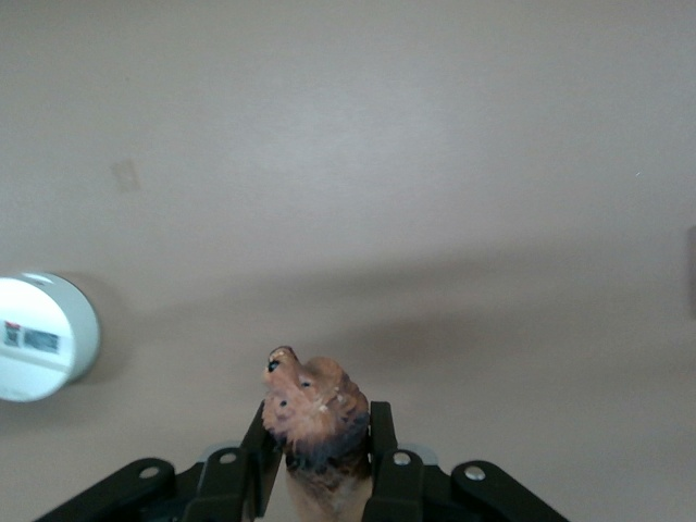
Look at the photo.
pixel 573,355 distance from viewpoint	39.7 centimeters
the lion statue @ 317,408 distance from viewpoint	13.1 centimeters
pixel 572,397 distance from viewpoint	40.4 centimeters
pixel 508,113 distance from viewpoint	36.6 centimeters
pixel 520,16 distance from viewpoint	35.4 centimeters
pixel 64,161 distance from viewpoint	39.1 centimeters
